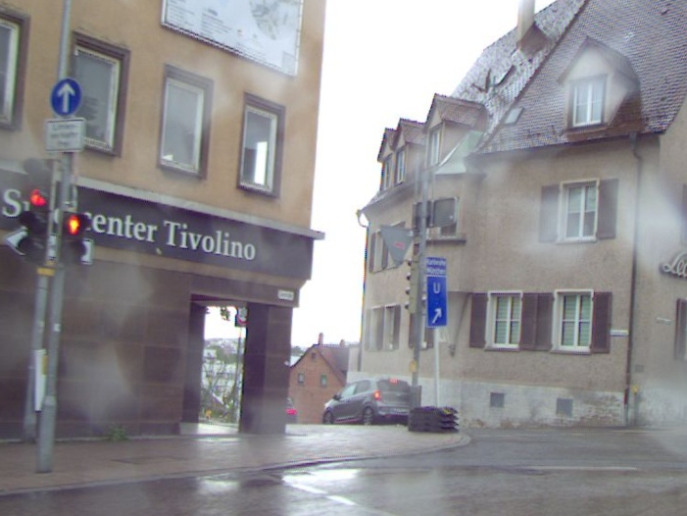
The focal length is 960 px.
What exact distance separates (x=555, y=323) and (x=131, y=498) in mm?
17459

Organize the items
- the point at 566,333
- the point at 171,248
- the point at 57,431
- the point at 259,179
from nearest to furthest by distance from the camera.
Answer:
the point at 57,431 < the point at 171,248 < the point at 259,179 < the point at 566,333

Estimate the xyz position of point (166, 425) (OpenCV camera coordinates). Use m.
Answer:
(-2.93, 2.64, 15.67)

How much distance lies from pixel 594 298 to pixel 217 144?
15.3 meters

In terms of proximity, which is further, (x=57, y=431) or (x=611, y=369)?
(x=611, y=369)

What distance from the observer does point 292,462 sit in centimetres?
1103

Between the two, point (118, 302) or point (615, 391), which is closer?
point (118, 302)

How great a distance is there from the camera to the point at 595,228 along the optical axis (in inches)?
1125

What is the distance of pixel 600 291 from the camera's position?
28.2 meters

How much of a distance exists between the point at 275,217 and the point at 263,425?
366cm

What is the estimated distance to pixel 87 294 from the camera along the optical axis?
1424 centimetres

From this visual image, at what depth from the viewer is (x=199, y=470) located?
998 cm

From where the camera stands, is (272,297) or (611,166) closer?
(272,297)

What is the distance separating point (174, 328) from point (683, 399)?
18246 mm

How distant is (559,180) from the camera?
29816 millimetres

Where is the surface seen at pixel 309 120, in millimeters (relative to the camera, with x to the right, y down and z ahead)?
(-655, -2466, 18341)

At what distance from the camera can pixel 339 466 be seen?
10.8 metres

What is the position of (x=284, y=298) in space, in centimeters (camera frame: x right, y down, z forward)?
(-110, 74, 1797)

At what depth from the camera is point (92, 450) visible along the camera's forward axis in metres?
11.7

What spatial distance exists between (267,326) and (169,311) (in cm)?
234

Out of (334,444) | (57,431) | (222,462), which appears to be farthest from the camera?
(57,431)

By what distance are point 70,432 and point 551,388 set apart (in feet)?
58.9

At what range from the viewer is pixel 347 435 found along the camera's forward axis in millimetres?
14957
